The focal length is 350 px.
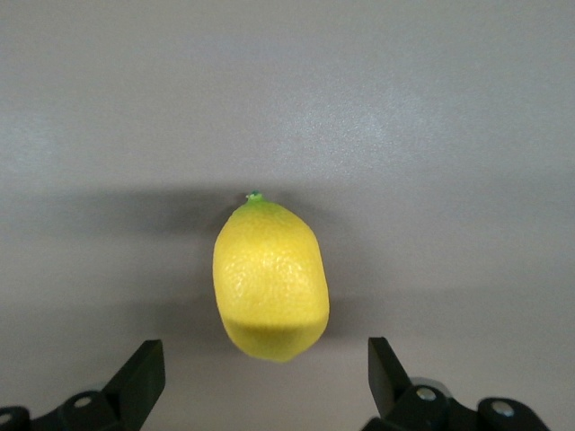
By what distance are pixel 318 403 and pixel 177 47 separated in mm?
240

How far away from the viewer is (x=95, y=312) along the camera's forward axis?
0.729 feet

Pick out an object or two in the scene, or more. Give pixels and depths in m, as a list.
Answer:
- lemon (269, 278): 0.159 m

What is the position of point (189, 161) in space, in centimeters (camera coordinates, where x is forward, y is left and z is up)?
(20.9, 6.0, 3.4)

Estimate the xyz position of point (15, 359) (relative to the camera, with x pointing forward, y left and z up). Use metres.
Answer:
(0.227, 0.180, -0.094)

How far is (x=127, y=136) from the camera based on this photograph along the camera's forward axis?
0.678 ft

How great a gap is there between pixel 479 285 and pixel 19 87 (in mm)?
304

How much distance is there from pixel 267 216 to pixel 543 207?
17.1 centimetres

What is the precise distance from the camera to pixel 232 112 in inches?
8.05

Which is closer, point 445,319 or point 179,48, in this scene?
point 179,48

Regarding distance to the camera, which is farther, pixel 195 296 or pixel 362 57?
pixel 195 296

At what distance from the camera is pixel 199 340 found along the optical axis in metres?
0.225

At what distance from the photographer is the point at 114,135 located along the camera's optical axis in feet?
0.678

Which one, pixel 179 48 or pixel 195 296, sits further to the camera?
pixel 195 296

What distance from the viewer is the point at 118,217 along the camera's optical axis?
0.701ft

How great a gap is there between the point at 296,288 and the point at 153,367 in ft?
0.223

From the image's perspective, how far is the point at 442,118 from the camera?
8.06 inches

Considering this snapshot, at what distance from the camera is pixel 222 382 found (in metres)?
0.229
